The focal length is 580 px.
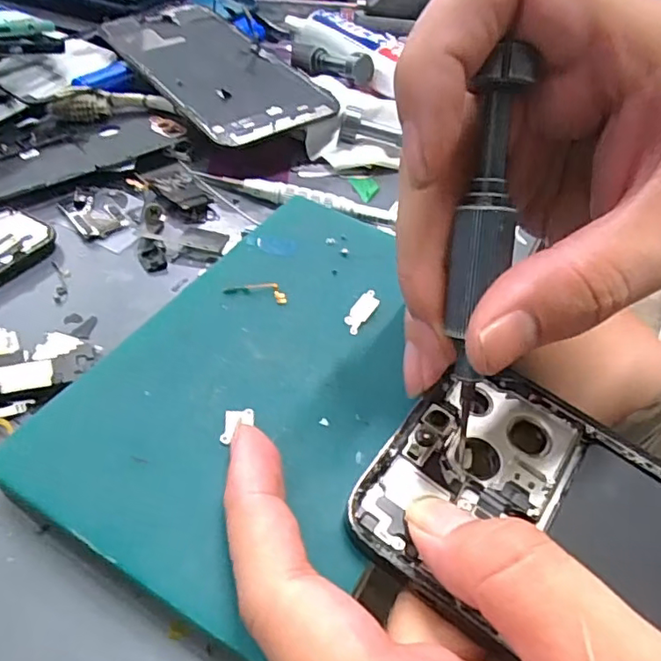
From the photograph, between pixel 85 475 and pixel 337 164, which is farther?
pixel 337 164

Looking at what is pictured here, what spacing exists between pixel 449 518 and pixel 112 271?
0.172 m

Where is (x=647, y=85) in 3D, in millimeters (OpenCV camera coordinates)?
(77, -59, 143)

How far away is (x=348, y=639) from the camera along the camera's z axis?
11.6cm

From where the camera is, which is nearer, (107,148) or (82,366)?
(82,366)

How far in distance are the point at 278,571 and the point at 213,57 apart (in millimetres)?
308

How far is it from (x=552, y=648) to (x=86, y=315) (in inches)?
7.55

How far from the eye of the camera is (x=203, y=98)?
311 millimetres

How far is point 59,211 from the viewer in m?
0.265

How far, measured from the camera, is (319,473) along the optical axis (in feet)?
0.562

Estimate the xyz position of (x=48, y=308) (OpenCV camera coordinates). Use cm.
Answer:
(-11.0, -0.9, 22.7)

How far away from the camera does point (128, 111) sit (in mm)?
320

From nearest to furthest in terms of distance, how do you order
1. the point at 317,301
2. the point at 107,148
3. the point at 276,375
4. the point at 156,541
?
1. the point at 156,541
2. the point at 276,375
3. the point at 317,301
4. the point at 107,148

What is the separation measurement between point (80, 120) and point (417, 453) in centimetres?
25.5

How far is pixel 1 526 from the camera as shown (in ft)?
0.551

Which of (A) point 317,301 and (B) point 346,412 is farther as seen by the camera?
(A) point 317,301

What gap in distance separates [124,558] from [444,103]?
0.450ft

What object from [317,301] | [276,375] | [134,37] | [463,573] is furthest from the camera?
[134,37]

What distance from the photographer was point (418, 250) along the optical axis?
159 millimetres

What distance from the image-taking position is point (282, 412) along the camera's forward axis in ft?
0.604

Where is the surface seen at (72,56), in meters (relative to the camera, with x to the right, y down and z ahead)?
(-0.155, -0.164, 0.352)

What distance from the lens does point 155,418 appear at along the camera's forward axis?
0.585 ft

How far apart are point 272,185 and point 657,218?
178 millimetres
